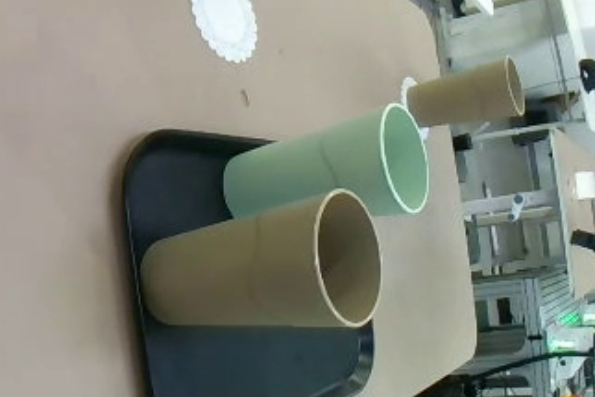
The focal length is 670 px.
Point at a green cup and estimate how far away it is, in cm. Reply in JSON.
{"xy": [370, 156], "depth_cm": 47.7}
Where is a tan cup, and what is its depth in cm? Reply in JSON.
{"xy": [296, 263], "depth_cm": 38.7}
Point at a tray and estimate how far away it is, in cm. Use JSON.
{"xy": [226, 386], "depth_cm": 54.8}
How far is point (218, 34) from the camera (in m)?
0.58
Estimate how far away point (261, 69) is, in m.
0.64
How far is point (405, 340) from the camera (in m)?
0.85
